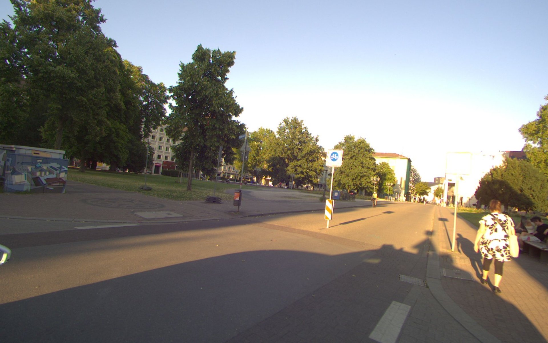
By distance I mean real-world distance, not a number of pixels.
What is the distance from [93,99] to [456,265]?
24301 mm

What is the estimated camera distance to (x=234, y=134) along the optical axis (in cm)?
1841

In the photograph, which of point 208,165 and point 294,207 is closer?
point 208,165

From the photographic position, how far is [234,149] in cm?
1872

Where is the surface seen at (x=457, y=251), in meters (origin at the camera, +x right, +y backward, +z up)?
(5.81, -9.00, -2.23)

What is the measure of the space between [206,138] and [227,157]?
6.41 feet

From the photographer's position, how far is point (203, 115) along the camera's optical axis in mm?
17997

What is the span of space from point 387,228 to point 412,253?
212 inches

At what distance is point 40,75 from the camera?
62.2 feet

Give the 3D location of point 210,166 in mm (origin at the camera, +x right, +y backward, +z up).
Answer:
(-4228, -18392, 803)

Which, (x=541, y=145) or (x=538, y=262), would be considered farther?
(x=541, y=145)

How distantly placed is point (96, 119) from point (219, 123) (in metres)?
11.8

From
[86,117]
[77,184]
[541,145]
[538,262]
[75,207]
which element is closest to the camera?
[538,262]

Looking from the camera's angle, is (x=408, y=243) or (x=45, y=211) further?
(x=408, y=243)

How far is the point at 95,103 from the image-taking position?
70.4 ft

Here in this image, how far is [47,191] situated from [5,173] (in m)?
1.39

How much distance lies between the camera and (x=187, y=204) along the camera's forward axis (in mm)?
13719

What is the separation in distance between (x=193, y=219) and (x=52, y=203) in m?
4.64

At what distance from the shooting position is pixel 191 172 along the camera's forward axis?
60.8 feet

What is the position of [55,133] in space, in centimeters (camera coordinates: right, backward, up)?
(-2207, -2831, 445)

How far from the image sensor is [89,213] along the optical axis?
8.58 m

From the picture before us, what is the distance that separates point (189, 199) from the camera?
51.1 feet

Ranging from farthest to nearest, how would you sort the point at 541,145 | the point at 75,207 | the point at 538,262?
the point at 541,145
the point at 75,207
the point at 538,262
